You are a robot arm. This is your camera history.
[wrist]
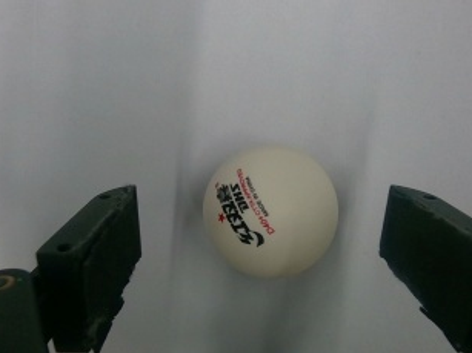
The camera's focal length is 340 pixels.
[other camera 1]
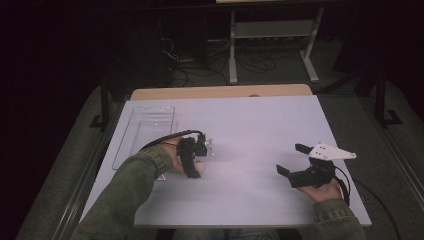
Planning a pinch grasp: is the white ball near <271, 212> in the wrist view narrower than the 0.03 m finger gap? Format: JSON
{"value": false}
